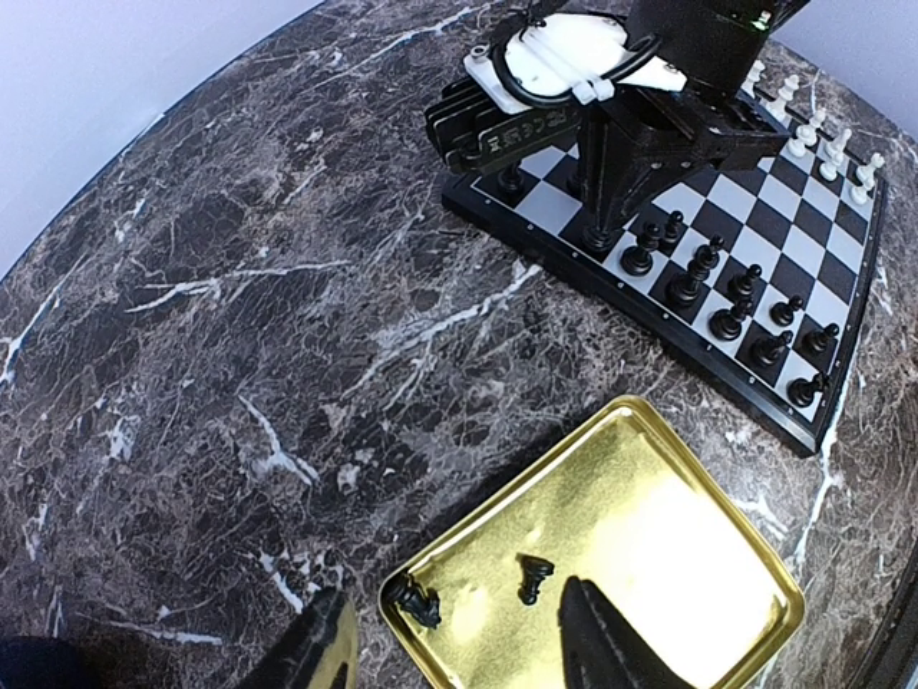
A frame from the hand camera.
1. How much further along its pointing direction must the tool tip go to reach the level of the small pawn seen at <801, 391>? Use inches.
5.4 inches.
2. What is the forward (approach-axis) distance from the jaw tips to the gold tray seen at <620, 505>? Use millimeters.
122 millimeters.
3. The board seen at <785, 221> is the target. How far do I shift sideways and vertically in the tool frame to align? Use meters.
Right 0.232 meters; up 0.053 meters.
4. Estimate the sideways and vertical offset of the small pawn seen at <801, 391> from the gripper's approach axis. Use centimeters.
Right 19.7 centimeters; down 2.9 centimeters.
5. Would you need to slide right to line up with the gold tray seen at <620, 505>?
Yes.
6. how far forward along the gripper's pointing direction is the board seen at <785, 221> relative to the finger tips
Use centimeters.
23.0 centimeters.
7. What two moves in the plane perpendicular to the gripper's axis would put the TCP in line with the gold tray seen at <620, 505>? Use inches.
Right 3.5 inches; down 3.4 inches.
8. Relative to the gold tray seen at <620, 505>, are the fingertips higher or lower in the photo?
Lower.
